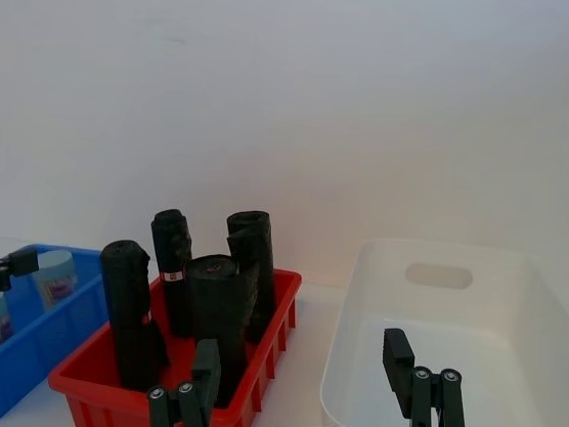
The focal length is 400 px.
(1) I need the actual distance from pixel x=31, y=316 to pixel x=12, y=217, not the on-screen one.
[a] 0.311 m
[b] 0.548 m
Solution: a
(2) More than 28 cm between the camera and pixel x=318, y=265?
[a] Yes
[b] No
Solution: a
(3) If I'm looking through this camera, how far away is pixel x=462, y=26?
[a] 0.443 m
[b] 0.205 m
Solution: a
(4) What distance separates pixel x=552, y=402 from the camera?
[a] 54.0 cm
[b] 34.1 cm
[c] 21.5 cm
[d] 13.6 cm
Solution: b
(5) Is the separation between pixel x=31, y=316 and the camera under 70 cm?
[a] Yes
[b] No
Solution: a
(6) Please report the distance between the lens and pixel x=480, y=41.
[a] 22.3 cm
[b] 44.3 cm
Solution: b
